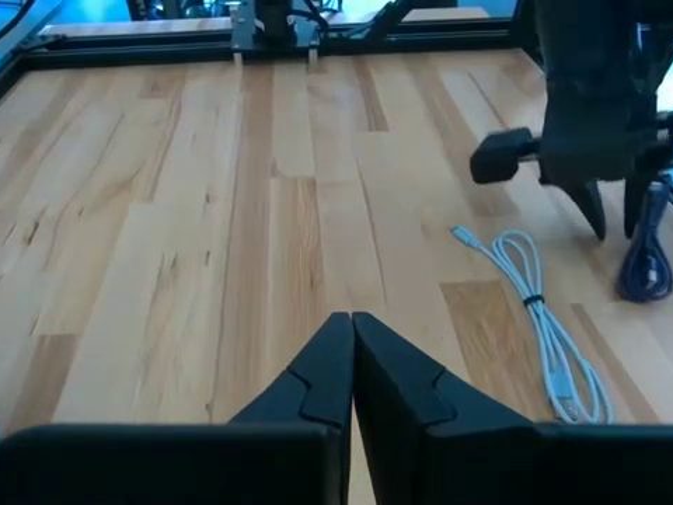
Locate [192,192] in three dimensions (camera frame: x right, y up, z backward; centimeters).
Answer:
(-13.8, 5.7, -42.8)

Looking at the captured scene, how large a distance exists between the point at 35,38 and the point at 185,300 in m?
0.60

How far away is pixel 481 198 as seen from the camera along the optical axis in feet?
1.40

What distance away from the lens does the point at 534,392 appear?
28.7 centimetres

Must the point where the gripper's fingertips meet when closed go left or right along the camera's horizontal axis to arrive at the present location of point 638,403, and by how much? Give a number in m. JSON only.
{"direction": "right", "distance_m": 0.179}

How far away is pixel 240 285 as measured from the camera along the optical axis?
0.35 m

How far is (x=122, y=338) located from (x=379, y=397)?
0.28 metres

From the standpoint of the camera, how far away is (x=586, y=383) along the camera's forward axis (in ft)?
0.95

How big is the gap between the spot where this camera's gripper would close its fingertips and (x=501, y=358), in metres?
0.23

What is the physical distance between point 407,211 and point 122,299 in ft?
0.81

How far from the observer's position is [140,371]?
0.954ft

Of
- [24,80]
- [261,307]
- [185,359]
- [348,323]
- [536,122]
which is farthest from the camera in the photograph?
[24,80]

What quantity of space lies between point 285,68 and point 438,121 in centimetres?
23.8

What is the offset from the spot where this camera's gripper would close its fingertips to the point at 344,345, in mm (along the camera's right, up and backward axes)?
(-3, 3, 25)

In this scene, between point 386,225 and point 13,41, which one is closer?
point 386,225

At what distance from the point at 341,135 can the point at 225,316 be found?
10.38 inches

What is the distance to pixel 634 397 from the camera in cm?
28.5

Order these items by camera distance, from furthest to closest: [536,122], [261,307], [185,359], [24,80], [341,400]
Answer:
[24,80] → [536,122] → [261,307] → [185,359] → [341,400]

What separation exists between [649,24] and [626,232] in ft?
0.55

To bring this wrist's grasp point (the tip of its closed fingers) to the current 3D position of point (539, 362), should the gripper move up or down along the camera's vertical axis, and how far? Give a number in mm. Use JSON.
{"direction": "down", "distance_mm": 52}

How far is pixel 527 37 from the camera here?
65.4 cm

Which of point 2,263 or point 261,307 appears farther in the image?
point 2,263

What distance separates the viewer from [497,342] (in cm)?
31.3

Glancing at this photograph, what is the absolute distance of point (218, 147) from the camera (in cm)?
48.3

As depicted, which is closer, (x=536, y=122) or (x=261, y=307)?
(x=261, y=307)

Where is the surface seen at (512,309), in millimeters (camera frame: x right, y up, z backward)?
(126, -41, -333)

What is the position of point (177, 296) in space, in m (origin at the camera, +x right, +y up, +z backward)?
(-0.120, -0.033, -0.336)
